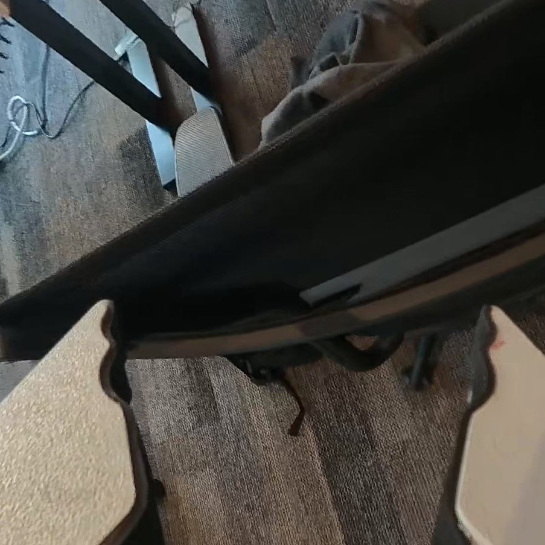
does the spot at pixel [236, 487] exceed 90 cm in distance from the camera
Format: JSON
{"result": true}
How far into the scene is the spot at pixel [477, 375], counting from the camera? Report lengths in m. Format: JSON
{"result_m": 0.097}
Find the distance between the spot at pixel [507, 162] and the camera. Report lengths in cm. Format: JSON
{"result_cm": 29.4}
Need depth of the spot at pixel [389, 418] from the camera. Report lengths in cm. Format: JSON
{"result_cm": 107.8}
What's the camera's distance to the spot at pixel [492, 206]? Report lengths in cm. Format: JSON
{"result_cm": 47.5}
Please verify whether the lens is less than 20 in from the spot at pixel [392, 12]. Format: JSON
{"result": false}
